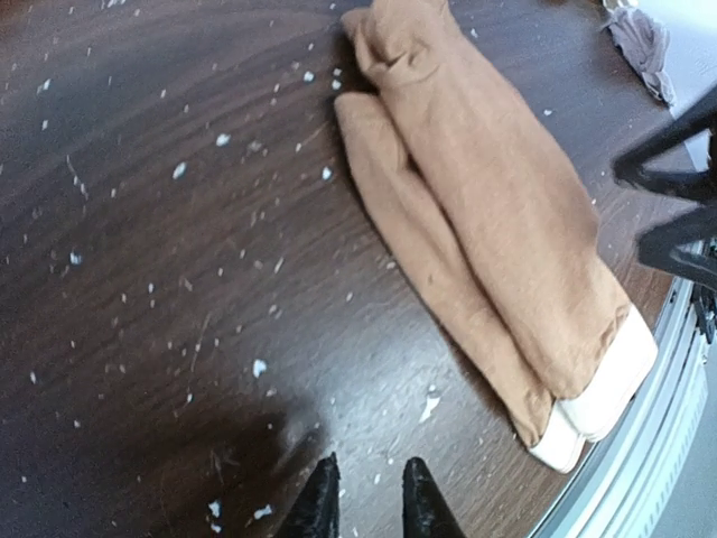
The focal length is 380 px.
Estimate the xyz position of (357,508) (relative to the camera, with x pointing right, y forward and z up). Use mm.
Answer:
(-4, 120, -83)

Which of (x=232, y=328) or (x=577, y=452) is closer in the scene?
(x=232, y=328)

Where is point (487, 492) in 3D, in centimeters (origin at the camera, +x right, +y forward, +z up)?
(5.3, 14.5, -9.5)

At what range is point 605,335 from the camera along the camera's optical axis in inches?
6.16

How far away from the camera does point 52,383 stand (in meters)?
0.084

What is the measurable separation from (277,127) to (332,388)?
9.6 centimetres

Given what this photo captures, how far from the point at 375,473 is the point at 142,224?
0.383 ft

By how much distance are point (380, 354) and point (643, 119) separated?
387mm

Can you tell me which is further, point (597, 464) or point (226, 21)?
point (597, 464)

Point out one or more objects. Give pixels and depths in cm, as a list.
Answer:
- underwear (493,223): 13.7 cm

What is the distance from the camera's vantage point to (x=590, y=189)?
21.5 cm

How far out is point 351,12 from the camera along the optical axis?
0.146m

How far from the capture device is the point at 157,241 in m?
0.106

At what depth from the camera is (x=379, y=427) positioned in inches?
5.05

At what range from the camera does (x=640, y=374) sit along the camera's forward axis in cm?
16.3

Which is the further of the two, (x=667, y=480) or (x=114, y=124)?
(x=667, y=480)

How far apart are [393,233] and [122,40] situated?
0.443 ft

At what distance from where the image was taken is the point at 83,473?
0.083 metres
